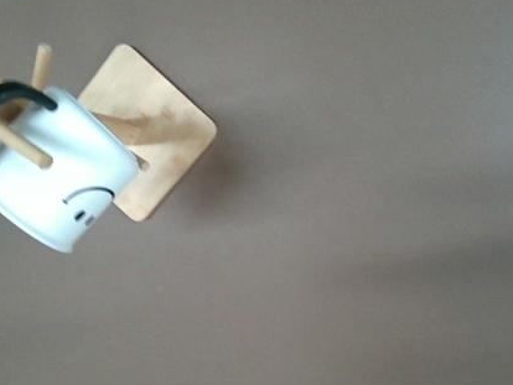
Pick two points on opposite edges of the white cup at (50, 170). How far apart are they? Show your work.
Physical span ≈ 9.0 cm
Edges: (7, 217), (97, 120)
Span in pixels = √((97 − 7)² + (217 − 120)²) = 132 px
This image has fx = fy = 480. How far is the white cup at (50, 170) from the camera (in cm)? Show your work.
Distance from the camera = focal length × physical span ÷ span in pixels = 480 × 9.0 ÷ 132 = 32.7 cm
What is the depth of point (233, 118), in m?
0.587
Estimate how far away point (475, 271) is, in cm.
57.7
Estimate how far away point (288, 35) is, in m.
0.563
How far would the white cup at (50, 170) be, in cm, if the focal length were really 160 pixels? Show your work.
Distance from the camera = focal length × physical span ÷ span in pixels = 160 × 9.0 ÷ 132 = 10.9 cm
